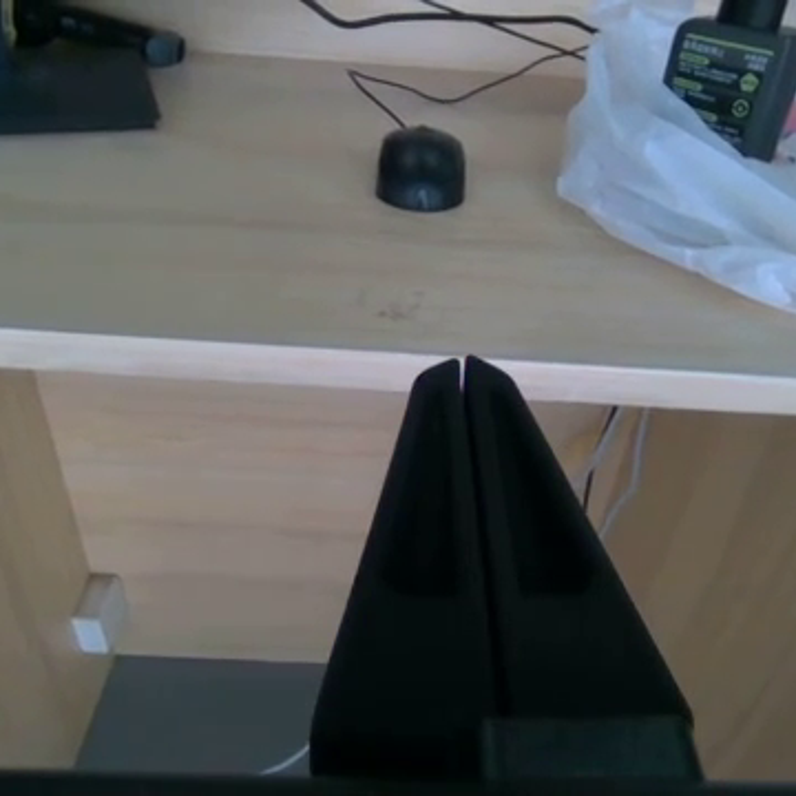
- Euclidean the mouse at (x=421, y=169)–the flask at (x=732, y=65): 0.17 metres.
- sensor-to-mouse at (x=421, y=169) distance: 0.40 metres.
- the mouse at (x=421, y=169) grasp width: 0.05 metres.
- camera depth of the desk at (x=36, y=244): 0.35 metres.
